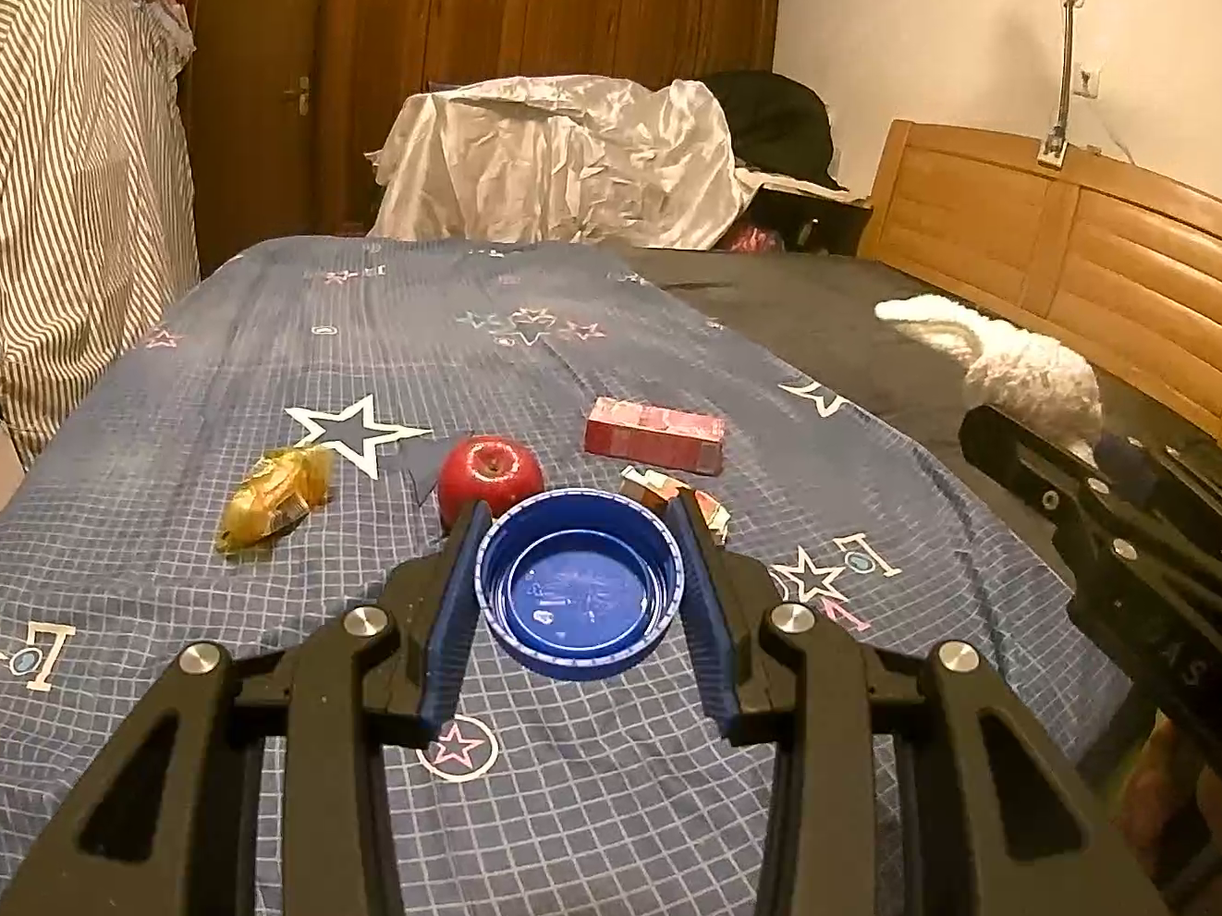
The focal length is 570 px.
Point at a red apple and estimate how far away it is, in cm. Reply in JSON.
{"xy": [490, 469], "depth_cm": 38.2}
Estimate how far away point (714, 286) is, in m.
1.186
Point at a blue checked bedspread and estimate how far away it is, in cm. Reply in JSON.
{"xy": [205, 414], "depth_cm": 47.4}
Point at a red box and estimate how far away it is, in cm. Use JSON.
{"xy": [655, 433], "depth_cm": 50.4}
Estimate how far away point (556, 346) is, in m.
0.743
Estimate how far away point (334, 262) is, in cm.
101.4
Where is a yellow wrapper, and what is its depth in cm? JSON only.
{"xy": [275, 496], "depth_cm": 34.2}
